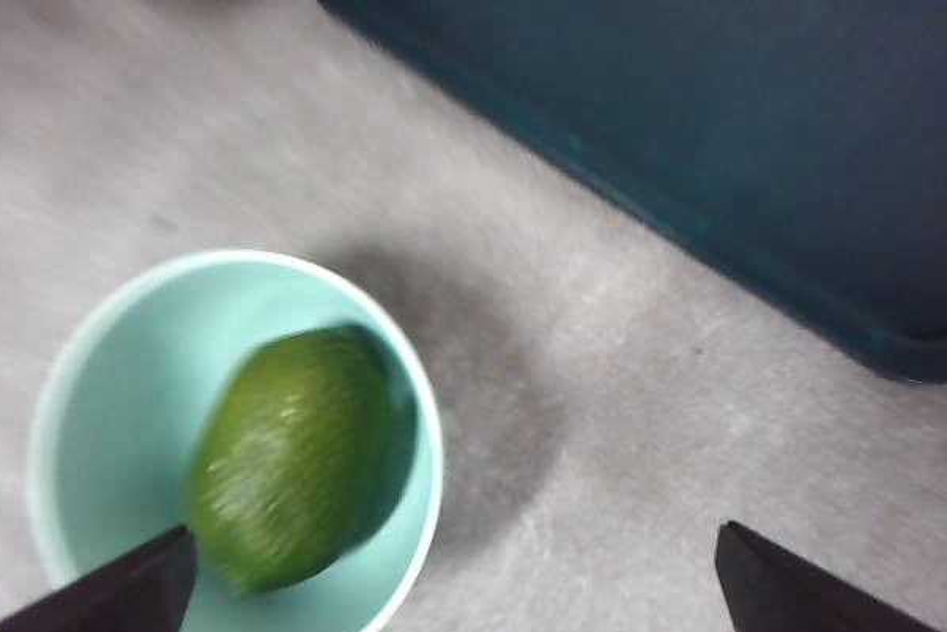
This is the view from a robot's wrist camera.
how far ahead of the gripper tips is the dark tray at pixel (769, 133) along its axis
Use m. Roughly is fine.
About 0.13 m, forward only.
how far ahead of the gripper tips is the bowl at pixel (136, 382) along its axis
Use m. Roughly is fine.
About 0.10 m, forward only.
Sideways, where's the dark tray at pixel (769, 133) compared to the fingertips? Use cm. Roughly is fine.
It's 10 cm right.
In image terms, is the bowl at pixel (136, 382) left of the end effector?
yes
